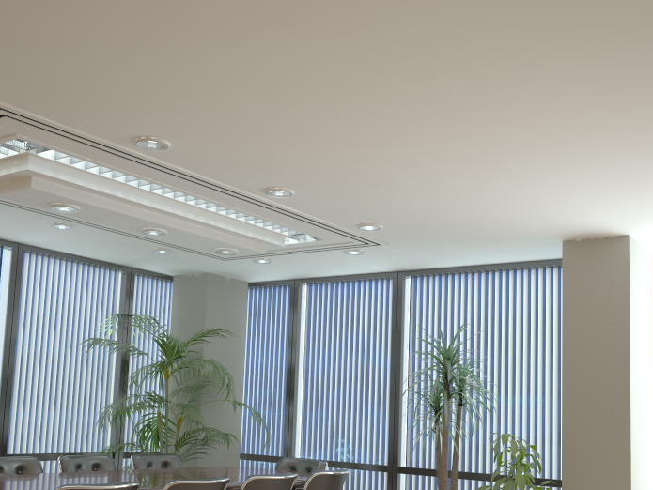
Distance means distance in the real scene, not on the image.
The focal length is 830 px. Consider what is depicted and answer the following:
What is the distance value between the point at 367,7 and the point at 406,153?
1.96m

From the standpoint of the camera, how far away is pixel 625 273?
7.46 meters

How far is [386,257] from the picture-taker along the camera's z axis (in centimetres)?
897

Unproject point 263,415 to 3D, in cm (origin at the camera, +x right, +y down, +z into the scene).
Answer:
(-82, 224, 1071)

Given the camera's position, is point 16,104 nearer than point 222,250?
Yes

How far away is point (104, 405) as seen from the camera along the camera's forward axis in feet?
32.1

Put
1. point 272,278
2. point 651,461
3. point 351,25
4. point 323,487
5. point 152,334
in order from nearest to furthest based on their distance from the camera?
point 351,25 < point 323,487 < point 651,461 < point 152,334 < point 272,278

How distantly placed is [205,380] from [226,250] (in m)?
2.33

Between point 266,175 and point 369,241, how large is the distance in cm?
232

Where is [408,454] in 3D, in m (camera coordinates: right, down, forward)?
(0.94, 2.41, 9.37)

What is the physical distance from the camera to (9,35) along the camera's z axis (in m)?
3.90

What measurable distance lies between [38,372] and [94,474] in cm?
255

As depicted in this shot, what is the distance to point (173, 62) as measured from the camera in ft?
13.6

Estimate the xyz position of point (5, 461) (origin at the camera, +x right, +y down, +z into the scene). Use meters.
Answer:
(-2.79, 1.88, 7.00)

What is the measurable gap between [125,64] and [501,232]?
14.2ft

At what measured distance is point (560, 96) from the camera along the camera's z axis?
4.42 m

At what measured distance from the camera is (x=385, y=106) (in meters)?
4.64

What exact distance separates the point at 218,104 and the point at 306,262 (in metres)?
4.84

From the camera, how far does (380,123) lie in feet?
16.1

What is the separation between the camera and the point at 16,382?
880cm

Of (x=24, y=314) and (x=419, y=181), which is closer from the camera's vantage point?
(x=419, y=181)

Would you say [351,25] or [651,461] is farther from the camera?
[651,461]

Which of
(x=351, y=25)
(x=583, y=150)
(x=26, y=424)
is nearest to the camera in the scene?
(x=351, y=25)
